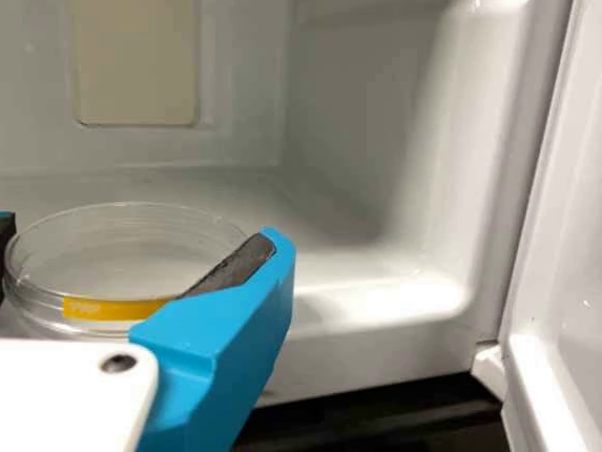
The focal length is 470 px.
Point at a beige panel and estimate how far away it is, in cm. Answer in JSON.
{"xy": [133, 37], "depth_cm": 37.9}
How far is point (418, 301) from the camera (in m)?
0.20
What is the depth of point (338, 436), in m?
0.19
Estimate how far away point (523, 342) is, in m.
0.18
